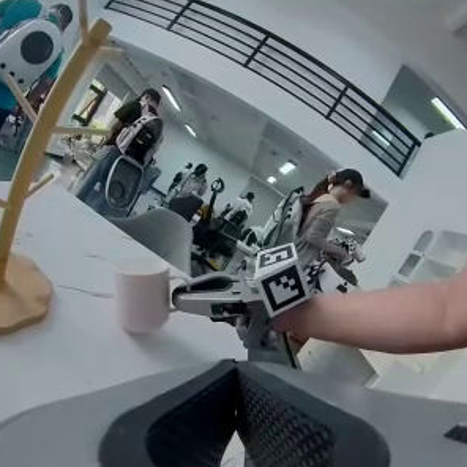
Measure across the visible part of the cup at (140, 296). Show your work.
Actual size ≈ 7.8 cm
Endpoints: (115, 296), (169, 296)
Apparent size = 169 − 115 = 54 px
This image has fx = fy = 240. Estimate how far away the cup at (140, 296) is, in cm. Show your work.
Distance = focal length × actual size / apparent size = 240 × 7.8 / 54 = 34.7 cm
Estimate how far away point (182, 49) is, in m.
2.939
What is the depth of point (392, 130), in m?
3.084
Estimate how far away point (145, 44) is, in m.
2.905
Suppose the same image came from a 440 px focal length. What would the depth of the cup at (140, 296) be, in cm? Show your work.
Distance = focal length × actual size / apparent size = 440 × 7.8 / 54 = 63.6 cm
